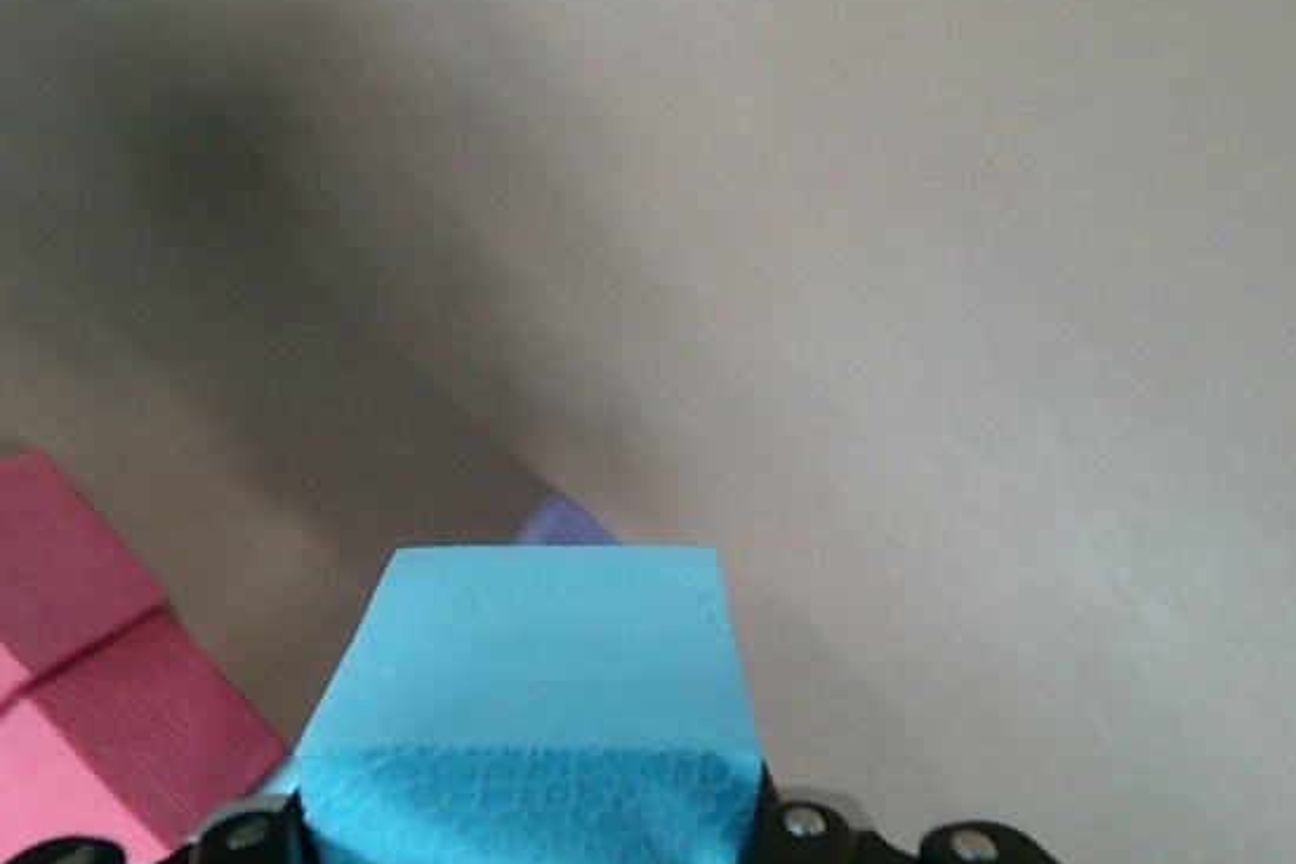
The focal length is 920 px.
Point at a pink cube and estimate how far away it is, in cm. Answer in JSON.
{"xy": [34, 702], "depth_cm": 22.3}
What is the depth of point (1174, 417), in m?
0.243
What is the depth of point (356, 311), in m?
0.263
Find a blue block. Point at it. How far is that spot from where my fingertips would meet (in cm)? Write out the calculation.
Where the fingertips would meet: pixel (548, 733), depth ~ 16.4 cm
Blue block: pixel (526, 761), depth ~ 11.1 cm
Forward = object depth - fingertip depth = 11.1 - 16.4 = -5.3 cm
Right of the fingertips ~ 0.1 cm
Down from the fingertips ~ -1.6 cm
Distance = sqrt(forward**2 + right**2 + down**2) = sqrt((-5.3)**2 + 0.1**2 + (-1.6)**2) = 5.5 cm
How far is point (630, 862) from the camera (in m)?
0.111
